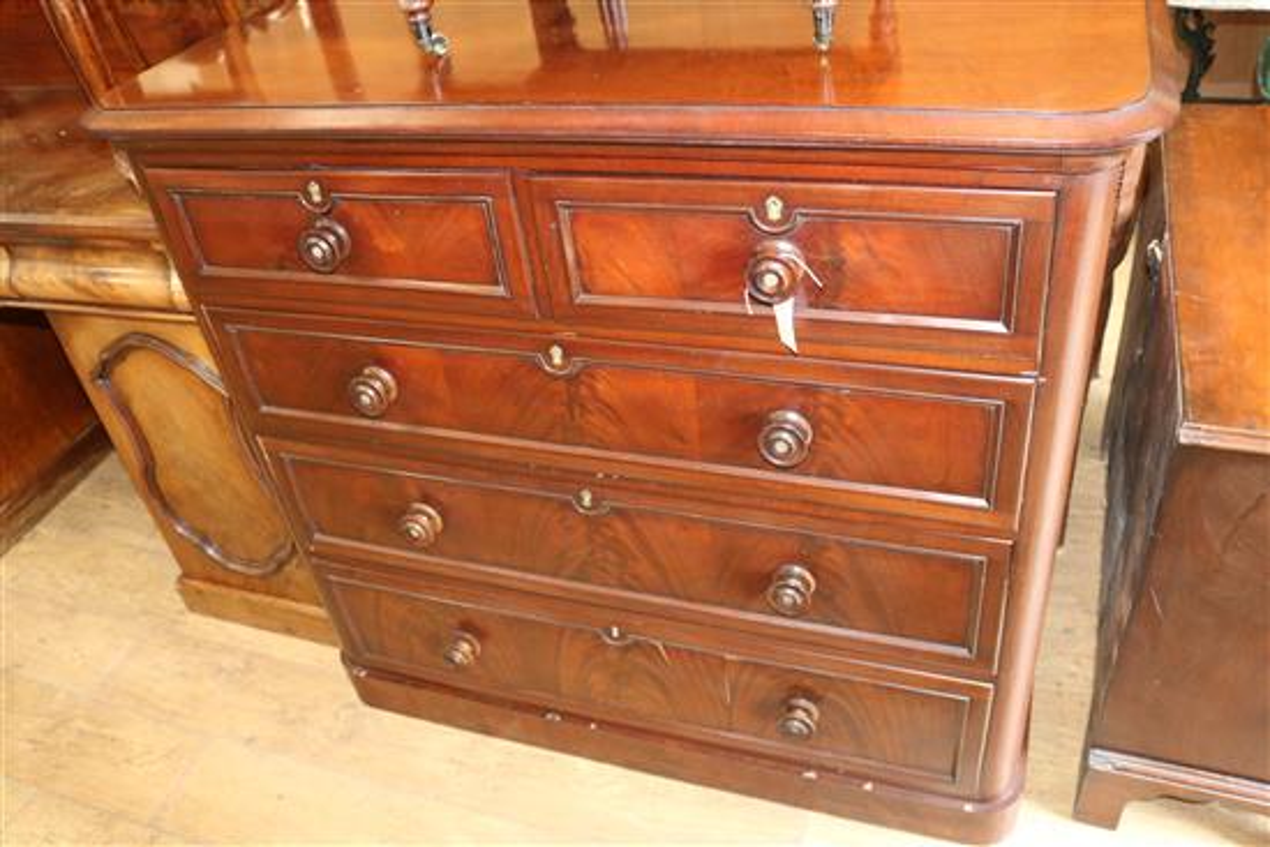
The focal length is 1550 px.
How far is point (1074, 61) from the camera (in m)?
1.634
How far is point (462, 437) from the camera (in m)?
2.089
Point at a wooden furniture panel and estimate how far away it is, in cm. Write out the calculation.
Position in the image: (673, 405)
Opposite edges: (236, 363), (1019, 453)
Apparent size = √((1019 - 236)² + (453 - 363)²) = 788 px
Physical size ≈ 98.0 cm
Depth = focal length · physical size / apparent size = 1550 · 98.0 / 788 = 192.8 cm
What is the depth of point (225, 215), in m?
1.954
